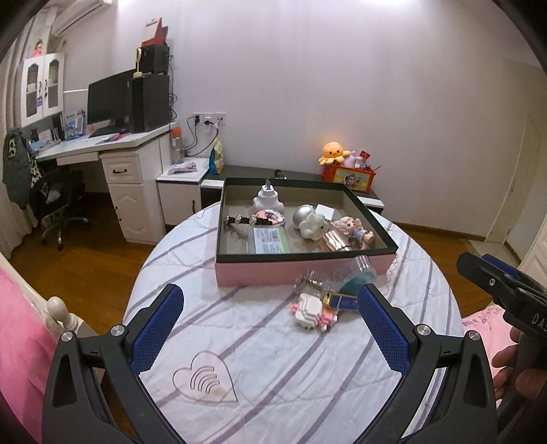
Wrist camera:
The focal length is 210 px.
distance from camera to the spot at (119, 221): 1.2 metres
distance from camera to the spot at (183, 197): 1.2 metres
distance from camera to the spot at (411, 189): 1.5 metres
distance from camera to the spot at (363, 63): 1.0 metres
distance from camera to the spot at (397, 166): 1.4 metres
distance from camera to the spot at (320, 125): 1.3 metres
